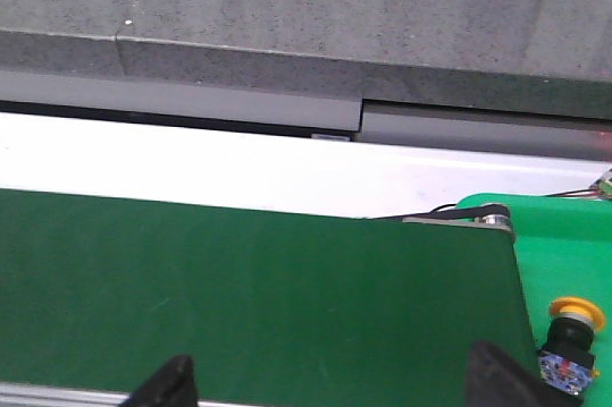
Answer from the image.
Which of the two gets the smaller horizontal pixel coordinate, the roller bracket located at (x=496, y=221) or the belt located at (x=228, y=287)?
the belt
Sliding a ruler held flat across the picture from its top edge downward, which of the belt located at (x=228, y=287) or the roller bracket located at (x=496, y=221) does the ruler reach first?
the roller bracket
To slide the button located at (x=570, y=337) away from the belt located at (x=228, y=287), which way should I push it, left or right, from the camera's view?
right
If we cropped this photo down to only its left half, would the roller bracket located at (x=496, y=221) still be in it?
no
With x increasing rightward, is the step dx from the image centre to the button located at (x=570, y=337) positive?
yes
